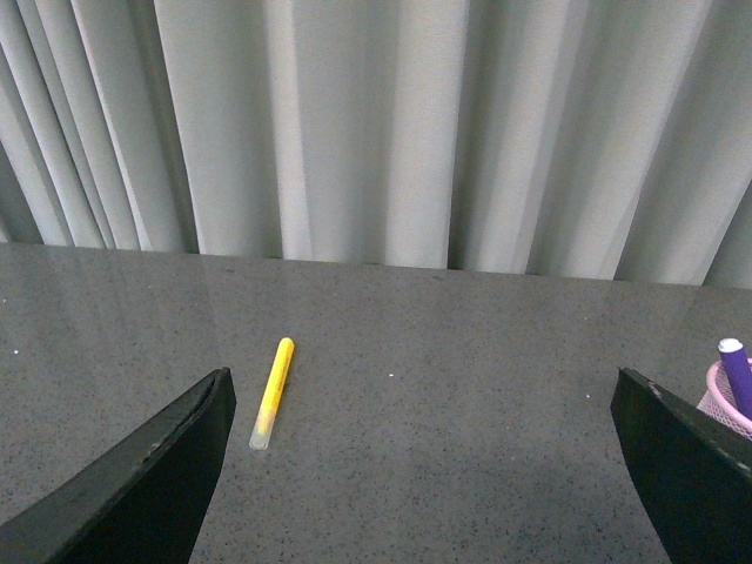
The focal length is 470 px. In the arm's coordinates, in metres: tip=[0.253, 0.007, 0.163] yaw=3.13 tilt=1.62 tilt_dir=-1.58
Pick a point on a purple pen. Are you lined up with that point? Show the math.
Purple pen: at (737, 374)
Where the gripper would land, going straight down: below the picture
Offset right in the picture ≈ 0.257 m
Offset up in the picture ≈ 0.191 m
Picture right, in the arm's axes = (cos(yaw), sin(yaw)) = (cos(3.13), sin(3.13)) = (-1.000, 0.012)
Picture up, in the arm's axes = (-sin(yaw), cos(yaw)) = (-0.012, -1.000)
Move = offset right · picture right + offset up · picture up = 0.257 · (-1.000, 0.012) + 0.191 · (-0.012, -1.000) = (-0.259, -0.188) m
Goal = tip + move = (0.253, 0.007) + (-0.259, -0.188) = (-0.006, -0.181) m
Distance to move = √((-0.259)² + (-0.188)²) = 0.320 m
Lined up (within 0.02 m)? 0.320 ≥ 0.02, so no
